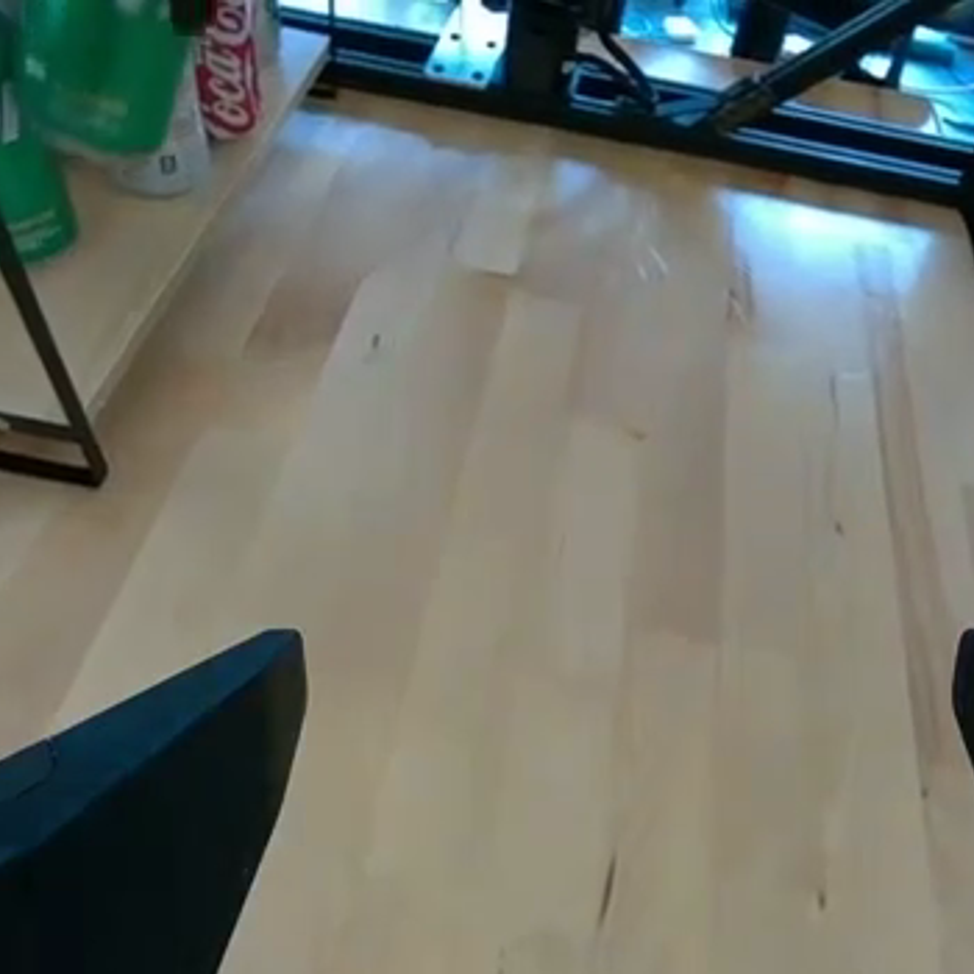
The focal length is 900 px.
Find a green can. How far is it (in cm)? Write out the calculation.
Position in the image: (104, 51)
Edge pixels: (20, 77), (179, 77)
Size in pixels = 179 - 20 = 159 px
Real size ≈ 6.6 cm
Depth = focal length · real size / size in pixels = 900 · 6.6 / 159 = 37.4 cm
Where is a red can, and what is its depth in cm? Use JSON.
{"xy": [229, 82], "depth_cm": 53.5}
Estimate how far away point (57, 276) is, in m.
0.469
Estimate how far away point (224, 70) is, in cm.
52.7
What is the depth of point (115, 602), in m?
0.411
